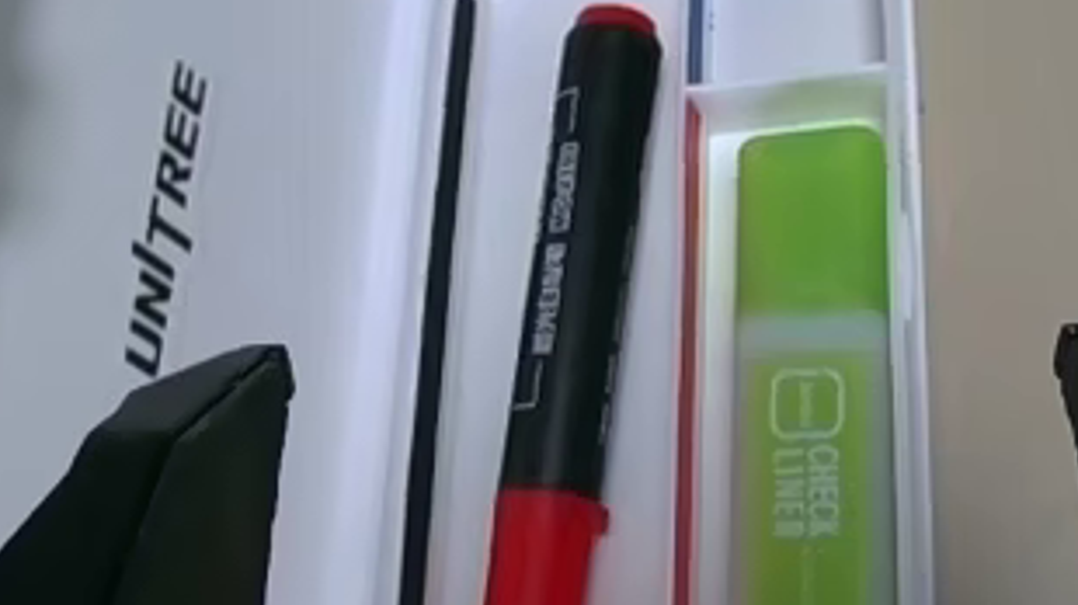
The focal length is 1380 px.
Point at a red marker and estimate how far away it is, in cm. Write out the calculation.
Position in the image: (547, 537)
Edges: (524, 347), (617, 358)
Size in the image = sqrt((617 - 524)^2 + (358 - 347)^2) = 94 px
Real size: about 1.6 cm
Distance = focal length * real size / size in the image = 1380 * 1.6 / 94 = 23.5 cm
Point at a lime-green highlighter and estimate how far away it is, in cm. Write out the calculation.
Position in the image: (808, 575)
Edges: (735, 471), (891, 471)
Size in the image = 891 - 735 = 156 px
Real size: about 2.6 cm
Distance = focal length * real size / size in the image = 1380 * 2.6 / 156 = 23.0 cm
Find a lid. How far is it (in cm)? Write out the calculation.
Position in the image: (808, 189)
Edges: (738, 219), (885, 219)
Size in the image = 885 - 738 = 147 px
Real size: about 2.6 cm
Distance = focal length * real size / size in the image = 1380 * 2.6 / 147 = 24.4 cm
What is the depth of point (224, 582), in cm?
10.7
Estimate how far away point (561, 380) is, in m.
0.235
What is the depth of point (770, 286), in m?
0.245
